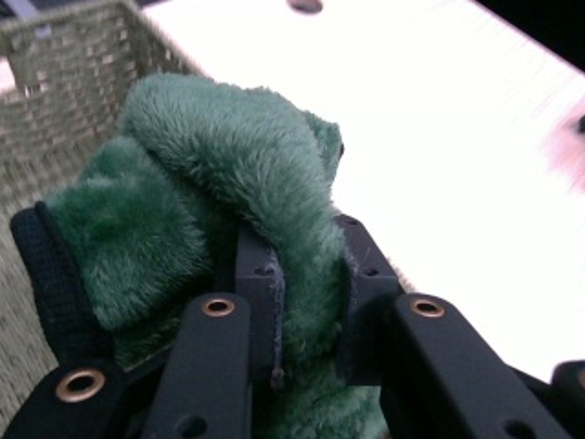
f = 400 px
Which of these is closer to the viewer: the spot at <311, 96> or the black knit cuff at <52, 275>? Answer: the black knit cuff at <52, 275>
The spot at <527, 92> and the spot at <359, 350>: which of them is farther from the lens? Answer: the spot at <527, 92>
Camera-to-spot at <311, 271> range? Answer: approximately 8.8 centimetres
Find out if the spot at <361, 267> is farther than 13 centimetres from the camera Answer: no
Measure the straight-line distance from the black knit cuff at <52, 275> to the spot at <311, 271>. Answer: approximately 5.9 centimetres
